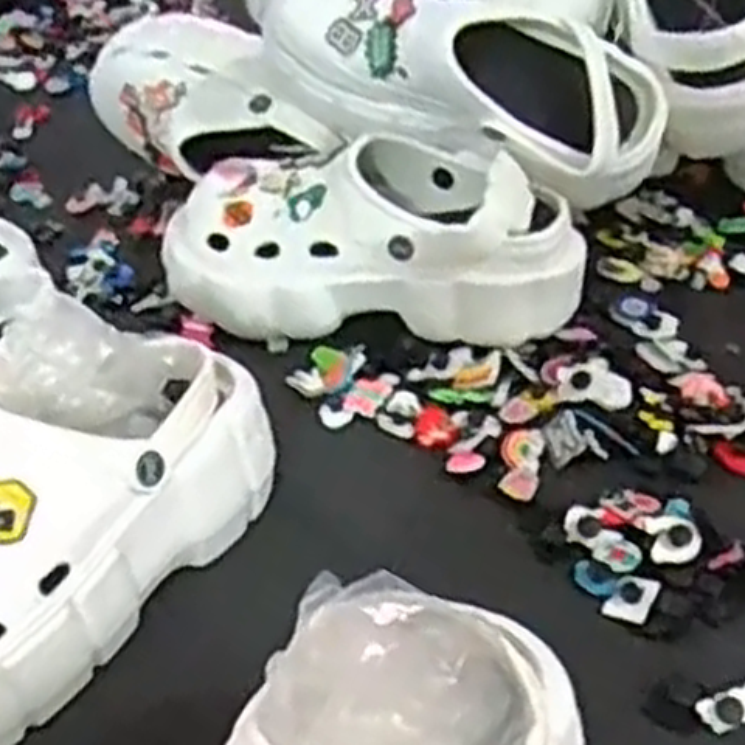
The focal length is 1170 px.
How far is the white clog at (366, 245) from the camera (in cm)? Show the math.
Opposite edges: (160, 242), (588, 247)
Actual size ~ 26.3 cm
Size in pixels = sqrt((588 - 160)**2 + (247 - 242)**2) = 428 px
Depth = focal length * actual size / size in pixels = 1170 * 26.3 / 428 = 71.9 cm
